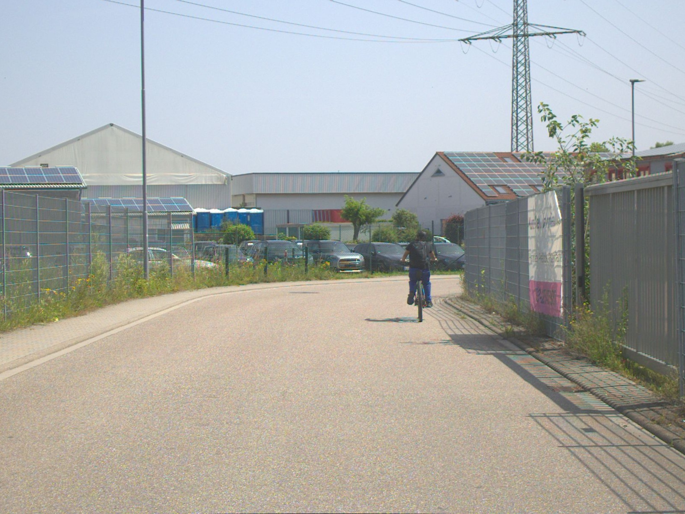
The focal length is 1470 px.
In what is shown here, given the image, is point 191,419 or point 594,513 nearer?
point 594,513

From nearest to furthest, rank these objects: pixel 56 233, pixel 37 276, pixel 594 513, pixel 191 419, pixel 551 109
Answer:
pixel 594 513 → pixel 191 419 → pixel 551 109 → pixel 37 276 → pixel 56 233

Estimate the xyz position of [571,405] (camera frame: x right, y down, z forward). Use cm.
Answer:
(204, 131, 1311)

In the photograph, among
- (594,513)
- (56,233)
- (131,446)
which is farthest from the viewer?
(56,233)

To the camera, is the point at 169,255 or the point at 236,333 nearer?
the point at 236,333

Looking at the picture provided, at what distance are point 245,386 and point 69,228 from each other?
1238 centimetres

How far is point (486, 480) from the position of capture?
29.8 ft

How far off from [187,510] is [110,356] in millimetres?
9799

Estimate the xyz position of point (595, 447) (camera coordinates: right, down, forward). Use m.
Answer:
(1.81, 1.35, 10.54)

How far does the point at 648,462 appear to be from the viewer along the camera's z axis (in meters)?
9.94

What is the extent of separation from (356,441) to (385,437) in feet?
1.15

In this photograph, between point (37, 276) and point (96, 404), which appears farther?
point (37, 276)

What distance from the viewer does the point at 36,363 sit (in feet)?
53.9

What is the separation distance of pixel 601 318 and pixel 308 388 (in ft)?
17.0

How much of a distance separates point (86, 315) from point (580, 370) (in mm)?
11710

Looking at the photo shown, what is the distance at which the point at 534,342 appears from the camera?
20394mm

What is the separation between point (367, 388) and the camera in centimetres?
1428

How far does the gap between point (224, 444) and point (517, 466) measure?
215 cm

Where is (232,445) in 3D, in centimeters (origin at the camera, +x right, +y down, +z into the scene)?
(-77, 132, 1031)

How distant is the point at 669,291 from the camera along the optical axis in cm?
1499

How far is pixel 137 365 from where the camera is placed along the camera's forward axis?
1636cm

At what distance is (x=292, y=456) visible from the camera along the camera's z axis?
9.86m

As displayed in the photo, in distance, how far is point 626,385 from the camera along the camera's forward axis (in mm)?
14349
